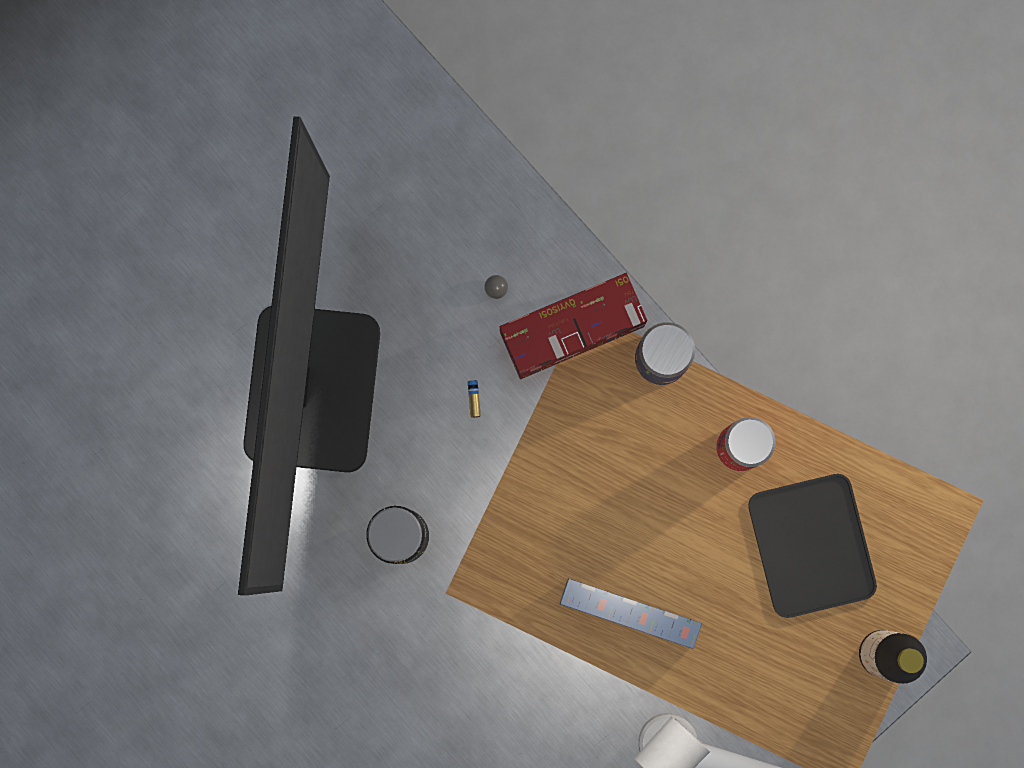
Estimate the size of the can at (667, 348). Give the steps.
True size ≈ 8.7 cm
Edge pixels: (651, 382), (679, 325)
Size in pixels = sqrt((679 - 651)^2 + (382 - 325)^2) = 64 px
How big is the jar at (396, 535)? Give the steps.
True size ≈ 8.1 cm
Edge pixels: (366, 535), (428, 535)
Size in pixels = 428 - 366 = 62 px
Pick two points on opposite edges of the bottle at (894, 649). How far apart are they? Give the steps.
True size ≈ 6.0 cm
Edge pixels: (887, 679), (898, 633)
Size in pixels = sqrt((898 - 887)^2 + (679 - 633)^2) = 47 px
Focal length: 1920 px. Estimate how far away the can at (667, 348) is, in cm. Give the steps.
Distance from the camera = focal length * true size / size in pixels = 1920 * 8.7 / 64 = 261.0 cm
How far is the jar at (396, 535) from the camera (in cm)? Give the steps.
Distance from the camera = focal length * true size / size in pixels = 1920 * 8.1 / 62 = 250.8 cm
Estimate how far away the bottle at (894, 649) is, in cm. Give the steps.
Distance from the camera = focal length * true size / size in pixels = 1920 * 6.0 / 47 = 245.1 cm
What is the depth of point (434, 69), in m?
2.69
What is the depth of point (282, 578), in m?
2.50
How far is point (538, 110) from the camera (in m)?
3.44
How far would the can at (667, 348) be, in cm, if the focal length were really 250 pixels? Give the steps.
Distance from the camera = focal length * true size / size in pixels = 250 * 8.7 / 64 = 34.0 cm
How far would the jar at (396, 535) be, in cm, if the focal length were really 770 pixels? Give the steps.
Distance from the camera = focal length * true size / size in pixels = 770 * 8.1 / 62 = 100.6 cm
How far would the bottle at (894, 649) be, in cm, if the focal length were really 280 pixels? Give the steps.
Distance from the camera = focal length * true size / size in pixels = 280 * 6.0 / 47 = 35.7 cm
